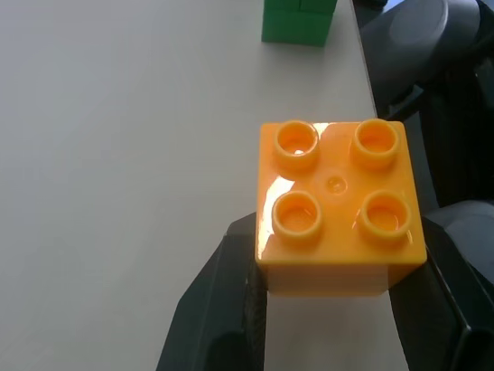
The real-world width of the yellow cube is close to 3.4 cm.
